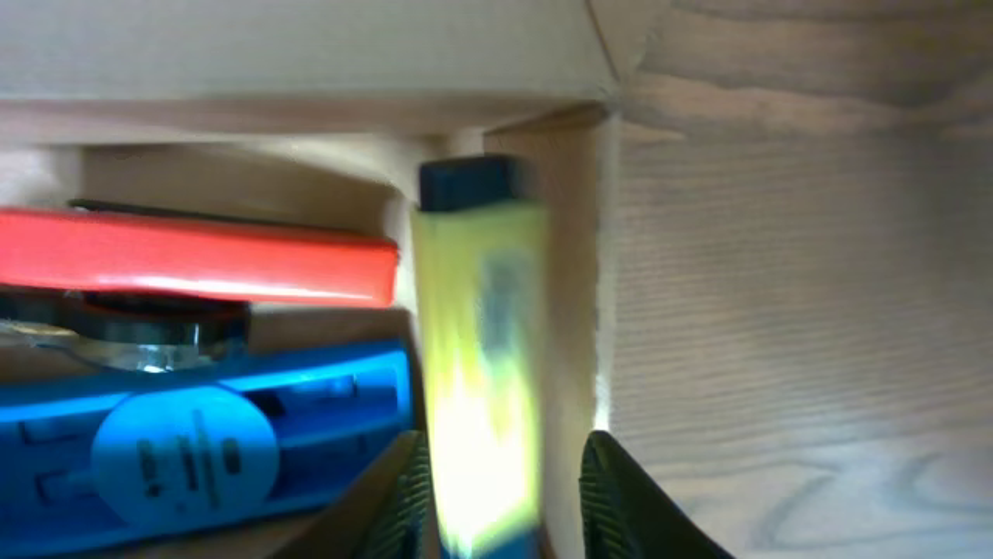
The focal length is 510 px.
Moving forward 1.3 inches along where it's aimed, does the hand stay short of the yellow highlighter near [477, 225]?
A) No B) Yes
B)
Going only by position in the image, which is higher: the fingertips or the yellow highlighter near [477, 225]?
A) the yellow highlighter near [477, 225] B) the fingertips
A)
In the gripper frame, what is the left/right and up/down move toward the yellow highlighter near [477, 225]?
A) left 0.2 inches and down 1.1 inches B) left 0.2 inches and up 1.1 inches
B)
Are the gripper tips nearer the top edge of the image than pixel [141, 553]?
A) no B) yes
B)
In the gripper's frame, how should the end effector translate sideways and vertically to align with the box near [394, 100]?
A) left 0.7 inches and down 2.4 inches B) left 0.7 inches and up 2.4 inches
B)
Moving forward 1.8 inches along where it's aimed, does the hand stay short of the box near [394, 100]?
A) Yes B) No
B)
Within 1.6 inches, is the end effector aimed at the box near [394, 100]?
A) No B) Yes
A)
